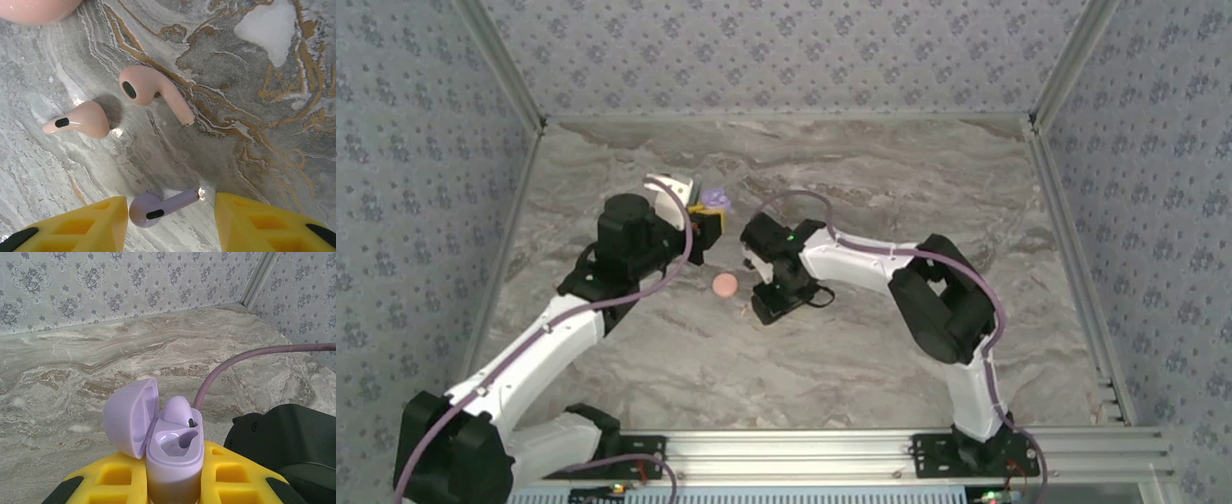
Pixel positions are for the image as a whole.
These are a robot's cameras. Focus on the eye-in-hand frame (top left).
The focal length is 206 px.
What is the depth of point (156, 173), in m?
0.095
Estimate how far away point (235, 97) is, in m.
0.080
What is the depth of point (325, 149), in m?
0.080
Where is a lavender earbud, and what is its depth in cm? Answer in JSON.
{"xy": [160, 206], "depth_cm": 8.6}
